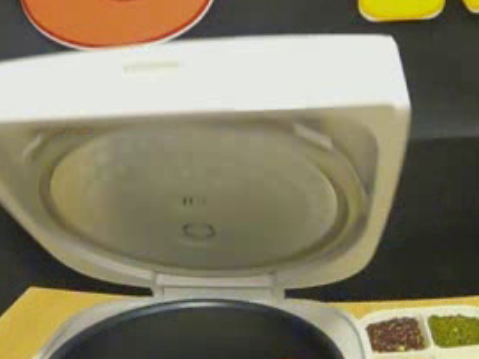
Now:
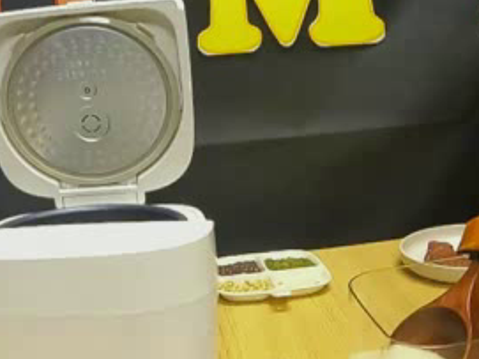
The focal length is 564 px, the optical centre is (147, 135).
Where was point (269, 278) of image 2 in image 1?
out of view
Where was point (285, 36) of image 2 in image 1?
out of view
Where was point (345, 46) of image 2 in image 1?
out of view
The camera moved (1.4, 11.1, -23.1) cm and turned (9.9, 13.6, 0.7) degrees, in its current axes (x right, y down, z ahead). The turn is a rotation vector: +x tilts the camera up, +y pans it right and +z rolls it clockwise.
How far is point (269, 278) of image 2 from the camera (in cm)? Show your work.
Match in image 1: out of view, so can't triangulate
Estimated depth ≈ 68.8 cm
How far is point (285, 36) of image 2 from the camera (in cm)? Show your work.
Match in image 1: out of view, so can't triangulate
Estimated depth ≈ 89.8 cm
